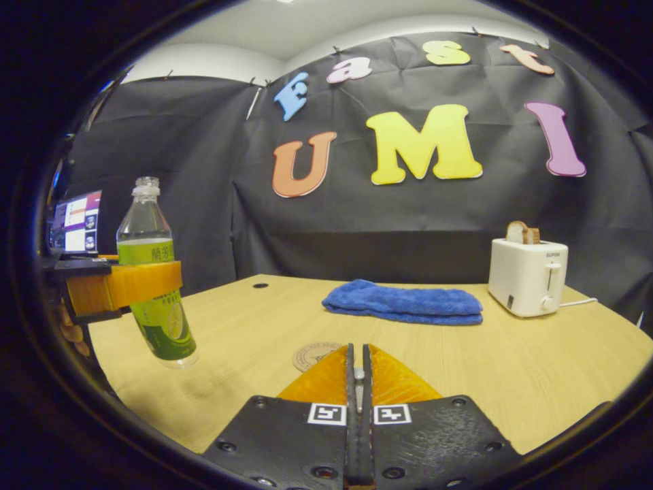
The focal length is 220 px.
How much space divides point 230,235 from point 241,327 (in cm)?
80.0

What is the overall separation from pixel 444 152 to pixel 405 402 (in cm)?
69.2

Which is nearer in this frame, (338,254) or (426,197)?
(426,197)

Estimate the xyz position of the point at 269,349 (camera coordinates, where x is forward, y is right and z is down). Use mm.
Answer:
(317, -101, 191)

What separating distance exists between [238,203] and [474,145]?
104.5 centimetres

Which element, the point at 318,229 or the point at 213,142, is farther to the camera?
the point at 213,142

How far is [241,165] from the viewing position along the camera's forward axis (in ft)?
3.571

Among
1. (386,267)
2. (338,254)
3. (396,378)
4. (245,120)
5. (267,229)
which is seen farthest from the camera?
(245,120)

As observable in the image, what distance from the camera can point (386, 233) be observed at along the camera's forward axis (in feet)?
2.137

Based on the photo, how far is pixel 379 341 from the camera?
0.322m

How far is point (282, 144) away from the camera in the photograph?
0.923 meters

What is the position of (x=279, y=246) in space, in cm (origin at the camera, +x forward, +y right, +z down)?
(90.3, -19.8, 0.4)

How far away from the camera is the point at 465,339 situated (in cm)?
27.5

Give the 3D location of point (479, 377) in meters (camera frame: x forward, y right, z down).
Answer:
(0.173, 0.179, 0.186)

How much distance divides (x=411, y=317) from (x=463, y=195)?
41.3 cm

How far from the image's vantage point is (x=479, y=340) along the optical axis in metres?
0.259

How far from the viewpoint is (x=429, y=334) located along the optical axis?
1.045 ft

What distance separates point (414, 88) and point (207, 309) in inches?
41.71

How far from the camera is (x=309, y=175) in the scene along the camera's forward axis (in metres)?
0.822

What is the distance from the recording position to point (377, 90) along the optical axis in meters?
0.659

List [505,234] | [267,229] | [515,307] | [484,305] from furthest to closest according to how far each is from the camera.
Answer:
[267,229], [505,234], [484,305], [515,307]

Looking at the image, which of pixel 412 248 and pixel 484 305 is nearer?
pixel 484 305

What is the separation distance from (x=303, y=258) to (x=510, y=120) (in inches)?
36.52
